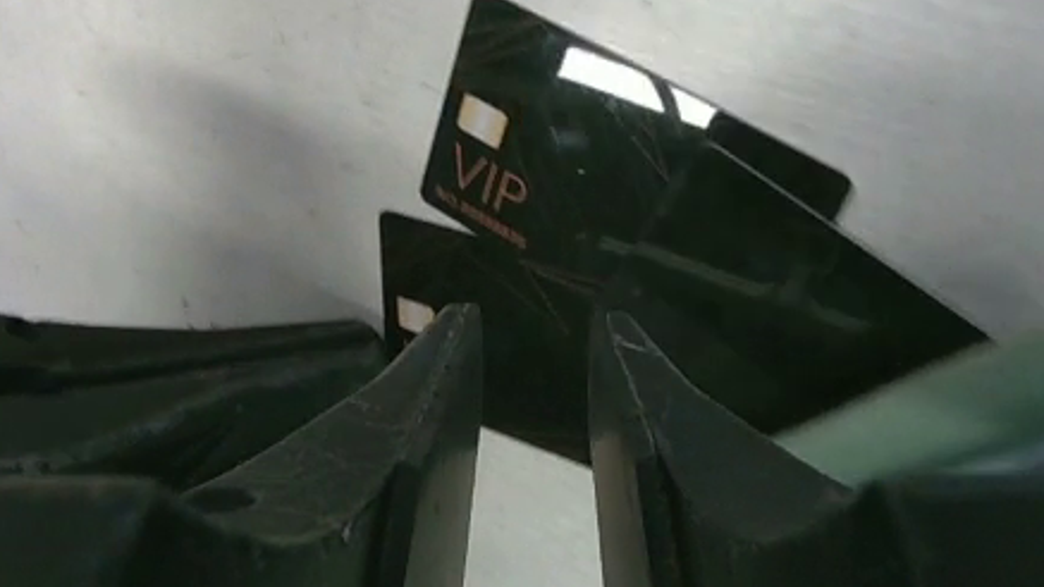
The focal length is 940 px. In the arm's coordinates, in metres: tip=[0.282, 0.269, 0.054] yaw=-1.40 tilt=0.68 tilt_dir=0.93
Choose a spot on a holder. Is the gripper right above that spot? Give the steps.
Holder: pixel (987, 404)
Going straight down, the gripper lands at: (659, 218)
Gap right in the image ≈ 0.065 m
Gap up in the image ≈ -0.010 m
Image right, in the arm's axes = (cos(yaw), sin(yaw)) = (cos(-1.40), sin(-1.40)) = (0.170, -0.985)
Image up, in the arm's axes = (-sin(yaw), cos(yaw)) = (0.985, 0.170)
Move = gap right × image right + gap up × image up = 0.065 × (0.170, -0.985) + (-0.010) × (0.985, 0.170) = (0.001, -0.066) m
Goal = tip + move = (0.282, 0.269) + (0.001, -0.066) = (0.283, 0.203) m
Length of the move = √(0.001² + (-0.066)²) = 0.066 m
Lined up (within 0.02 m)? 0.066 ≥ 0.02, so no
